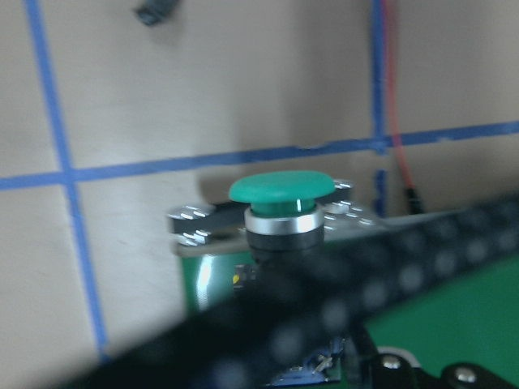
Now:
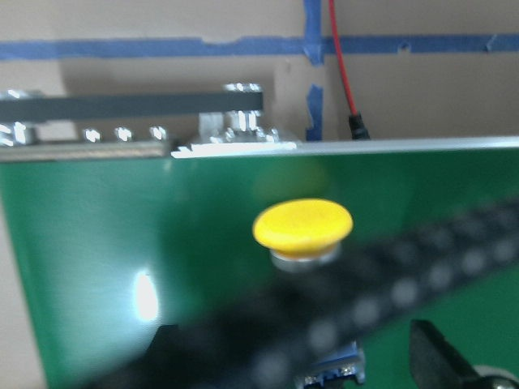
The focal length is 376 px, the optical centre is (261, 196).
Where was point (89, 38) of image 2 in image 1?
[217, 152]
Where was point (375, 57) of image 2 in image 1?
[424, 146]
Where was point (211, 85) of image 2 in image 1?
hidden
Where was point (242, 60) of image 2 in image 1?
[327, 157]
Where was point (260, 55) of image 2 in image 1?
[339, 152]
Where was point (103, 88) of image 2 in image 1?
[226, 185]
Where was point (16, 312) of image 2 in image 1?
hidden
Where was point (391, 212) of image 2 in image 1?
hidden
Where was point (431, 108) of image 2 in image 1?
[468, 178]
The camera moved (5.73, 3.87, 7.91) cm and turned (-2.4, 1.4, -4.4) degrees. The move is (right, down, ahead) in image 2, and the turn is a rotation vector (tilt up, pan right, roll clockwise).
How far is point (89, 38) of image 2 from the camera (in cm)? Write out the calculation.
Match in image 1: (217, 152)
Lens distortion: small
Corrected for the turn = (217, 152) rotated by (2.4, -1.4, 4.4) degrees = (212, 132)
Shift in x = 212 - 89 = 123 px
Pixels from centre = 212 - 261 = -49 px
Depth = (focal length * move right - pixels from centre * move ahead) / shift = (376 * 5.73 - (-49) * 7.91) / 123 = (2154.48 - (-387.59)) / 123 = 2542.07 / 123 = 20.7 cm
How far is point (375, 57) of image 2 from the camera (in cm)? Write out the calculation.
Match in image 1: (424, 146)
Lens distortion: small
Corrected for the turn = (424, 146) rotated by (2.4, -1.4, 4.4) degrees = (418, 143)
Shift in y = 143 - 57 = 86 px
Pixels from centre = 143 - 196 = -53 px
Depth = (focal length * move down - pixels from centre * move ahead) / shift = (376 * 3.87 - (-53) * 7.91) / 86 = (1455.12 - (-419.23)) / 86 = 1874.35 / 86 = 21.8 cm
